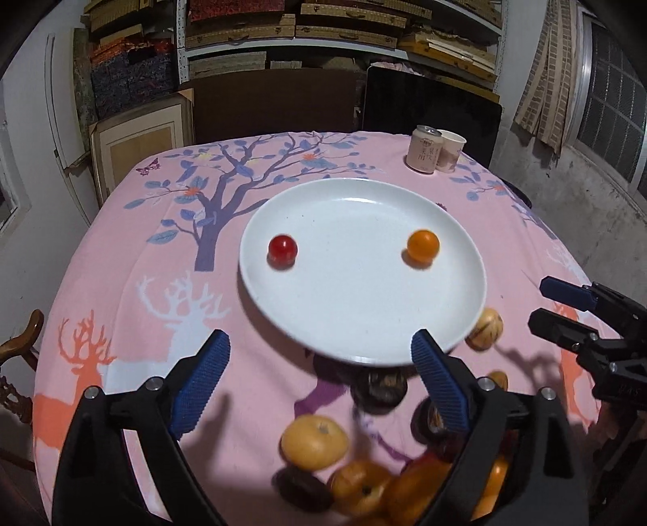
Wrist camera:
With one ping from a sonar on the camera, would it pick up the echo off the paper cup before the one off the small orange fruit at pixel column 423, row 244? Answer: No
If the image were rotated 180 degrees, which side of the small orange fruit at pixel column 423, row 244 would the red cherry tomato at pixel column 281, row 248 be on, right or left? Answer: Right
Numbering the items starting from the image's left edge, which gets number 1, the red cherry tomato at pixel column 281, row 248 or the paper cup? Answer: The red cherry tomato
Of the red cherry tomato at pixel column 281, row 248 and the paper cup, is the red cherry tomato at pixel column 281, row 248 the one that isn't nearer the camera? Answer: No
